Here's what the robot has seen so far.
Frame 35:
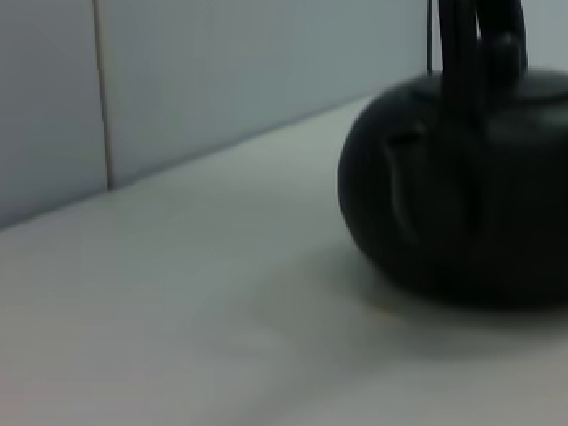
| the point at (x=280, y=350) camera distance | 0.386 m |
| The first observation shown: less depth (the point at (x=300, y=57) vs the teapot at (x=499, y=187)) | the teapot at (x=499, y=187) |
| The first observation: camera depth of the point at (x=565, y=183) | 0.381 m |
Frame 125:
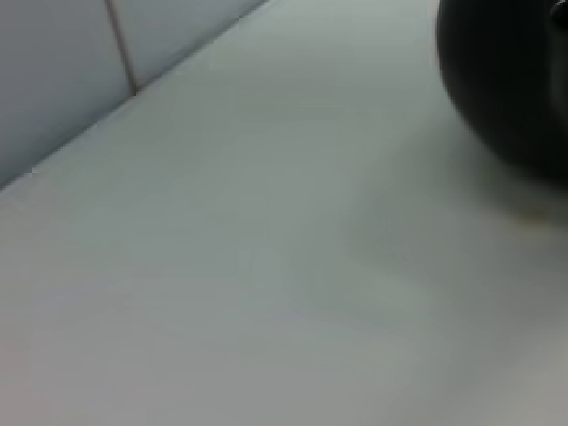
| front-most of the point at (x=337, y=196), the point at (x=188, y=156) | the point at (x=337, y=196) |
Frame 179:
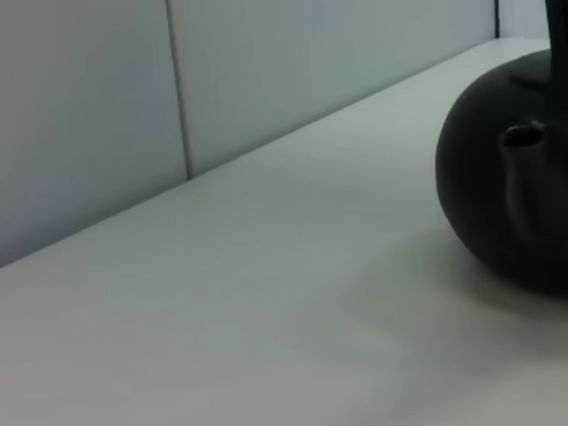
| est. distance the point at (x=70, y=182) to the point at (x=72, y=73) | 0.059 m |
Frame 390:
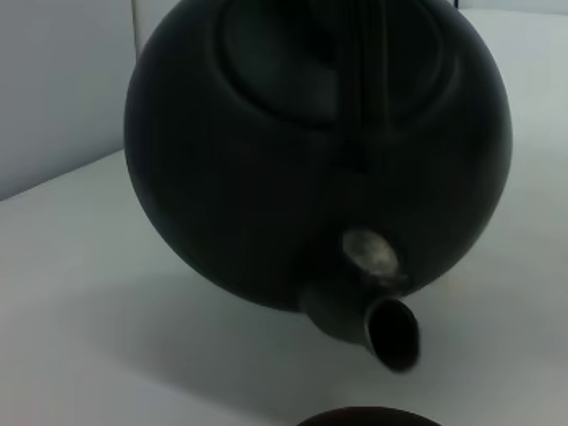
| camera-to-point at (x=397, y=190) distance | 0.272 m |
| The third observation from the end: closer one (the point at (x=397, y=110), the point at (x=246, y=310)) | the point at (x=246, y=310) |
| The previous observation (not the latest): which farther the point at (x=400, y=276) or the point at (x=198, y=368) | the point at (x=400, y=276) |
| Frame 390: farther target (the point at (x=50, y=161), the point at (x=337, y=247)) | the point at (x=50, y=161) |
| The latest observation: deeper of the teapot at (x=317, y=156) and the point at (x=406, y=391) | the point at (x=406, y=391) |
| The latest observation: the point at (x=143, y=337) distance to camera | 0.375 m |
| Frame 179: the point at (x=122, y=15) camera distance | 0.532 m |
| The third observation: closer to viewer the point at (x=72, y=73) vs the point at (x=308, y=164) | the point at (x=72, y=73) |
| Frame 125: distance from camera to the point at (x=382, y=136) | 0.399 m |
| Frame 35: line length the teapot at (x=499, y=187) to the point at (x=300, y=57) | 0.375 m |
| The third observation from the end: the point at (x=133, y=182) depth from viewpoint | 0.413 m |
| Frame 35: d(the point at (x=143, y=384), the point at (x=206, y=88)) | 0.324 m |
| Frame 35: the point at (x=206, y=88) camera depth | 0.653 m |
